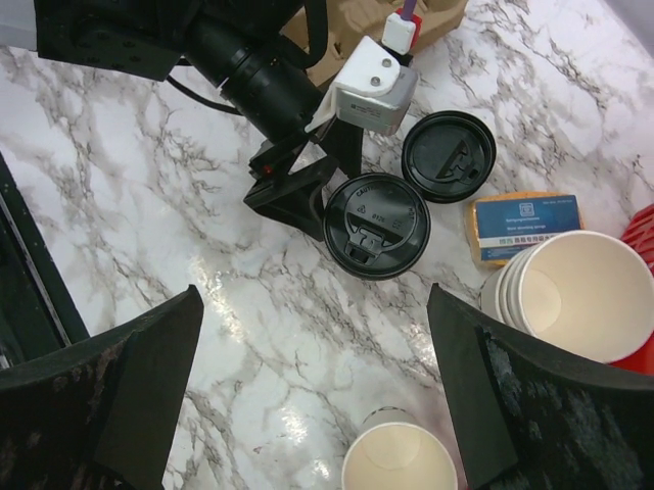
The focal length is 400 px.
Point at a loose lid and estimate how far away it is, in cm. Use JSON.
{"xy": [449, 155], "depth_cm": 41.6}
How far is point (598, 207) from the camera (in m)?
0.426
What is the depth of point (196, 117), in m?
0.485
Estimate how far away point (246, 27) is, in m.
0.248
